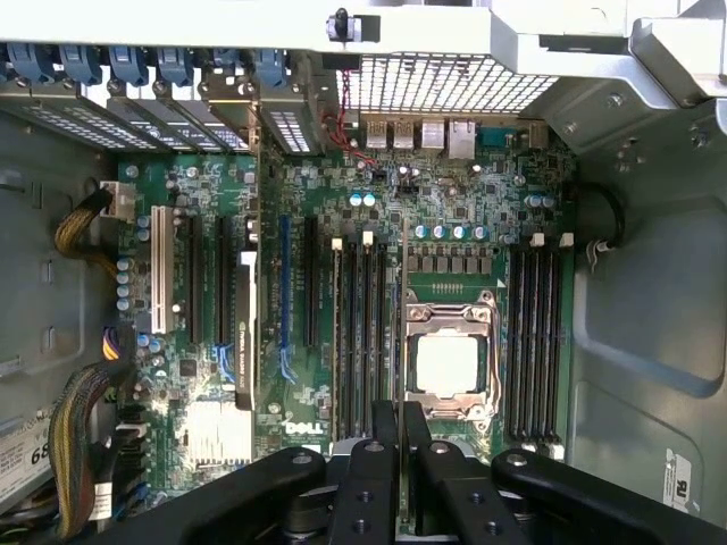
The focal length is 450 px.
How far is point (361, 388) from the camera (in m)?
0.32
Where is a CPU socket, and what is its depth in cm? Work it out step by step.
Pixel: (446, 363)
Opposite edges: (453, 303), (453, 419)
Span in pixels = 419 - 303 = 116 px
Actual span ≈ 8.2 cm
Distance = focal length * actual span / span in pixels = 450 * 8.2 / 116 = 31.8 cm
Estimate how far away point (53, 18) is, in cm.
15.6
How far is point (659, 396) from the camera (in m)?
0.23
